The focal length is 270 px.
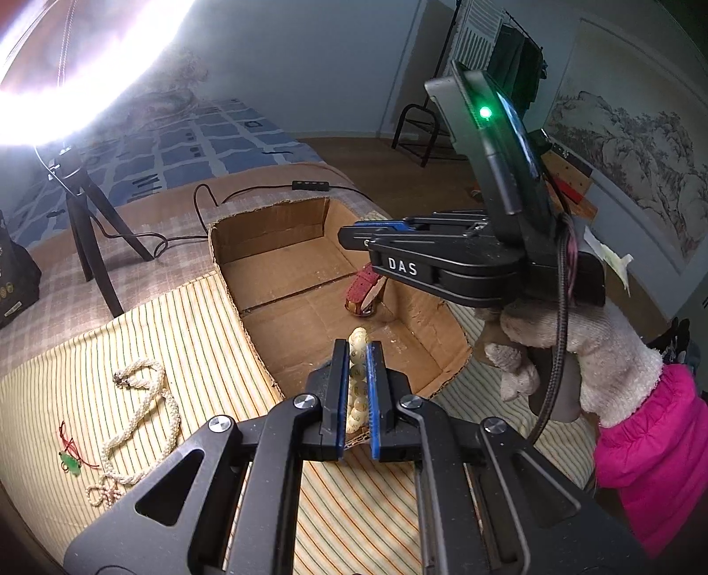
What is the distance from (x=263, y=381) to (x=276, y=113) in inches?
65.42

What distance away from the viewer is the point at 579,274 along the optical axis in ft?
0.261

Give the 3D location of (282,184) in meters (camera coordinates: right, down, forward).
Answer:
(-0.137, -0.179, 0.478)

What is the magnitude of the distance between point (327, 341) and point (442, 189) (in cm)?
145.2

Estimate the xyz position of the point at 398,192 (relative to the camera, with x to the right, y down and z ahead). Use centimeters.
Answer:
(22.1, -44.3, 132.6)

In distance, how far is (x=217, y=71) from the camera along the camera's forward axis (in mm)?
986

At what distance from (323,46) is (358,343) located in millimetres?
1799

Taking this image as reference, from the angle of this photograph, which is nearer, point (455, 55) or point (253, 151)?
point (253, 151)

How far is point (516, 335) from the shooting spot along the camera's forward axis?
119 mm

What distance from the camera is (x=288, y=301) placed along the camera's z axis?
0.958 feet

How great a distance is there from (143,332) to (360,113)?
1979mm

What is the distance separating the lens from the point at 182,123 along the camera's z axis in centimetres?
72.8

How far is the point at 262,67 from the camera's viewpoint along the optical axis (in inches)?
43.86

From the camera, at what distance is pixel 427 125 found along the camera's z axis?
1650 millimetres

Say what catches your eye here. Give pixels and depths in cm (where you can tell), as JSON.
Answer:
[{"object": "cream bead bracelet", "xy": [356, 381]}, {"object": "cardboard box", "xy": [275, 230], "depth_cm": 33.1}]

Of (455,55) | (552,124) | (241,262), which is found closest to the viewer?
(241,262)

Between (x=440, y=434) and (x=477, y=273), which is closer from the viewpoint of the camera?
(x=440, y=434)

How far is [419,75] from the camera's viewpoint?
5.442ft
